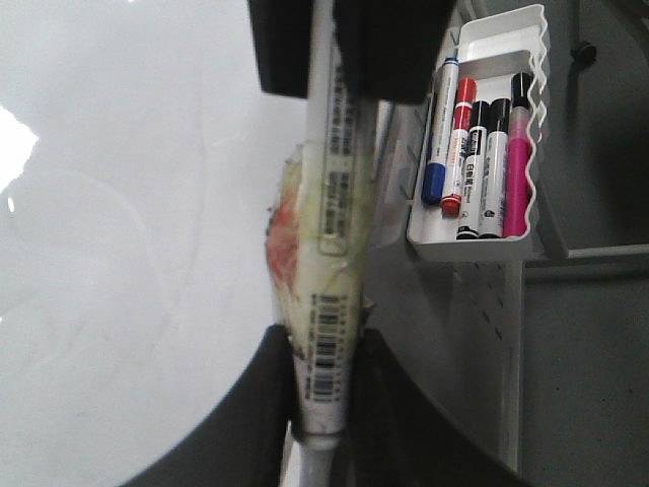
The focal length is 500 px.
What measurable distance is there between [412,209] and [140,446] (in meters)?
0.27

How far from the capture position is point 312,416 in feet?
0.33

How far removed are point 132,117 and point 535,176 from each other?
0.29 m

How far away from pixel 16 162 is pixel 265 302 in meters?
0.10

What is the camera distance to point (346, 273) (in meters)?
0.10

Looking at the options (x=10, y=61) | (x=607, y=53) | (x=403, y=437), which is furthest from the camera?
(x=607, y=53)

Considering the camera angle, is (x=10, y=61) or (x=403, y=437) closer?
(x=403, y=437)

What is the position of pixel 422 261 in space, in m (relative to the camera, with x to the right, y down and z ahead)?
(0.079, 0.030, 0.403)

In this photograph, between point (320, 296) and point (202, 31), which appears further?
point (202, 31)

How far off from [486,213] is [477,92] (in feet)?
0.47

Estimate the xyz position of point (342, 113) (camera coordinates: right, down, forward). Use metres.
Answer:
(0.003, -0.020, 0.091)

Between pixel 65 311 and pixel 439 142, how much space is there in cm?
32.2

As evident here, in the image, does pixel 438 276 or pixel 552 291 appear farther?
pixel 552 291

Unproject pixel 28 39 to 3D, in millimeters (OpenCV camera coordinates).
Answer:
(-121, -75, 206)

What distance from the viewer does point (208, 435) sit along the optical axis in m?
0.07

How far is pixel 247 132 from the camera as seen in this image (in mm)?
219

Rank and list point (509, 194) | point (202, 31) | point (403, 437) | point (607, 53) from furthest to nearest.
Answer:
point (607, 53), point (509, 194), point (202, 31), point (403, 437)

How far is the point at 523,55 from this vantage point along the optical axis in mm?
438

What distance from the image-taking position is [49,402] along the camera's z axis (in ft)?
0.50

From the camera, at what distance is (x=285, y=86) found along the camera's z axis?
0.324 ft

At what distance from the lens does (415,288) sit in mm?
385

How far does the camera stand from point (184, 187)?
0.648 ft

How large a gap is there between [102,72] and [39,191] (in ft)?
0.20
